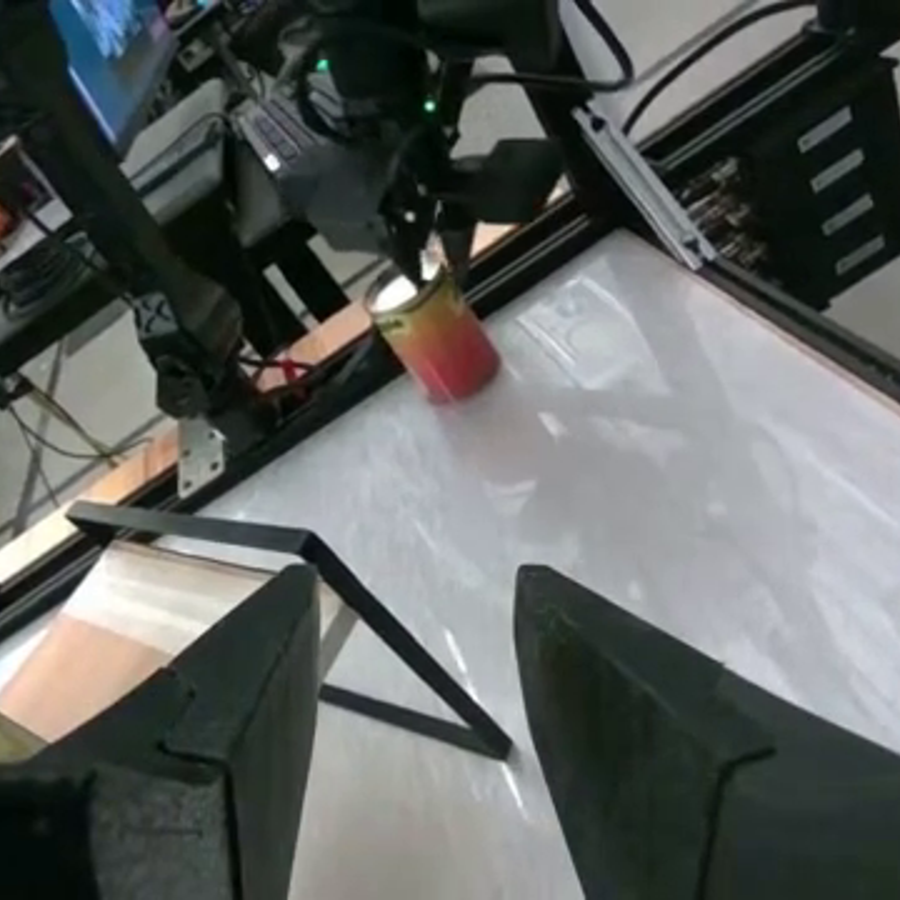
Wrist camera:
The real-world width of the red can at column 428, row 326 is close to 6.0 cm.
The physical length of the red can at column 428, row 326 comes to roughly 10.4 cm.
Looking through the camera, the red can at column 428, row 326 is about 58.1 cm away.
